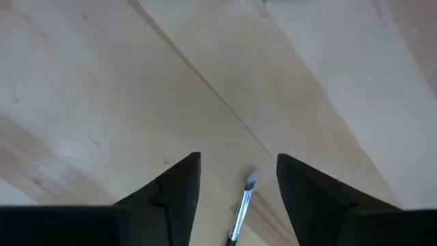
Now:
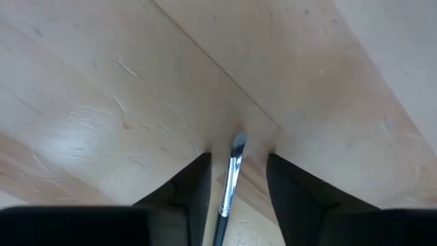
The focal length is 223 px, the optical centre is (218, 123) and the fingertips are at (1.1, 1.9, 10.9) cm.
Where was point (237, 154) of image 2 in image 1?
[250, 188]
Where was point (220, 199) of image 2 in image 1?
[231, 225]
